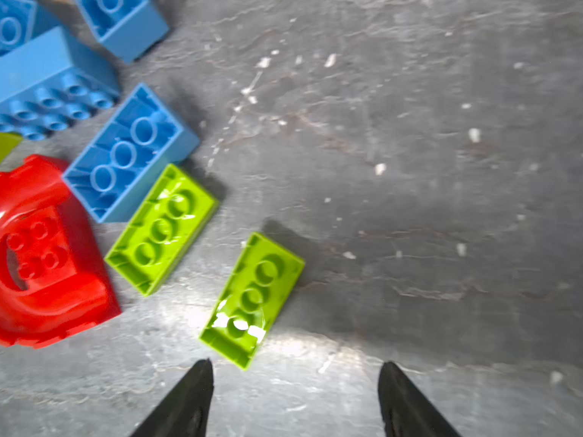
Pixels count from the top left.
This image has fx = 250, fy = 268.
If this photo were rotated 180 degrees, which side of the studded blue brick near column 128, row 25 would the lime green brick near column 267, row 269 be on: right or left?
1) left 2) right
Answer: 1
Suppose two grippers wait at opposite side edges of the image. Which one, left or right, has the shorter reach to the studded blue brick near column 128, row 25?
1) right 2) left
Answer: 2
